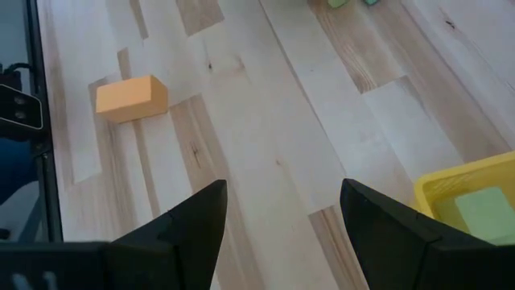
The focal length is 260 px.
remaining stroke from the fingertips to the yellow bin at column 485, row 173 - 5.0 centimetres
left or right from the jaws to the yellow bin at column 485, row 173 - Right
